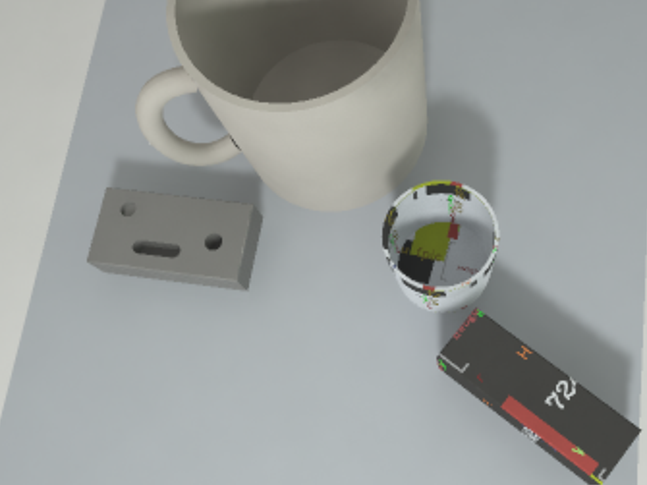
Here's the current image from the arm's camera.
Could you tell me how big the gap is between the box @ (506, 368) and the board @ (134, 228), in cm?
9.3
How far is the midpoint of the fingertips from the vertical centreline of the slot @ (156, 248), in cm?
16.4
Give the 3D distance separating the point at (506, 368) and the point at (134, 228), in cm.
17.4
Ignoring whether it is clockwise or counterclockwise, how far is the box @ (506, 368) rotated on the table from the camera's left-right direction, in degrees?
41
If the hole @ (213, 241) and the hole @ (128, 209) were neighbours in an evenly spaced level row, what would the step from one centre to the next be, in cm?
4.4
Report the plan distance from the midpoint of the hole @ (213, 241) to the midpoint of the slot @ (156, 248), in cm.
2.6
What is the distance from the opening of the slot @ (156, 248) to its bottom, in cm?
0.8
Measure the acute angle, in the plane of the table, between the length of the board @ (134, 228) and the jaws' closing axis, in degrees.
8
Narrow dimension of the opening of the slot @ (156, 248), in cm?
0.6
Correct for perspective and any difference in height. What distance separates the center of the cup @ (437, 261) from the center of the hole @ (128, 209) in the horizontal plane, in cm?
14.2
